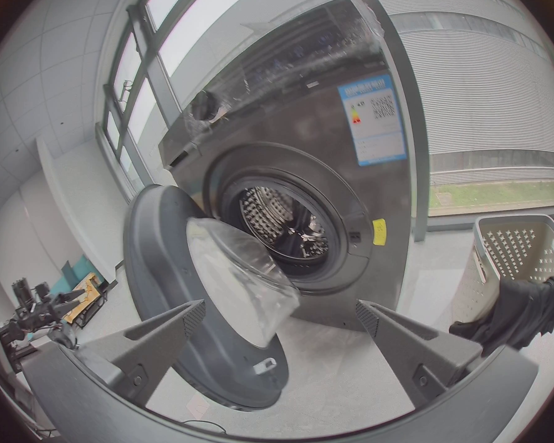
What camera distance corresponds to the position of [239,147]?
10.99 inches

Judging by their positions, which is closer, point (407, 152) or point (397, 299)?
point (407, 152)

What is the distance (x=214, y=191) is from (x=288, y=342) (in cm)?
63.0

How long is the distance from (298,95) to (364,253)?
29.3 centimetres

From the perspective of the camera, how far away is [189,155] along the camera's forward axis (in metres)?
0.35

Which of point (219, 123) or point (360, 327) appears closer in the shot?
point (219, 123)

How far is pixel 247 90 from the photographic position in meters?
0.20

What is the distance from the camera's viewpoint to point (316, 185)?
26.3 cm

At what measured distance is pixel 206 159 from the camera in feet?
1.11

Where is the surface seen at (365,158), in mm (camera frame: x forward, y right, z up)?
(198, 122, 86)

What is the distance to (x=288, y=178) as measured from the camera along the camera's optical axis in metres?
0.28

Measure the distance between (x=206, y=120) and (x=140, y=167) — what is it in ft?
8.13

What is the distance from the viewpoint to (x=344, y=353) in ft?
1.48

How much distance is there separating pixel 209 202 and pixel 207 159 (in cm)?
13.6

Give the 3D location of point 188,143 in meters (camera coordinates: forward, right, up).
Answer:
(0.323, -0.205, 0.181)

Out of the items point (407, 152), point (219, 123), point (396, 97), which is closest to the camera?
point (396, 97)

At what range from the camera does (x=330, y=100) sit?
0.568ft
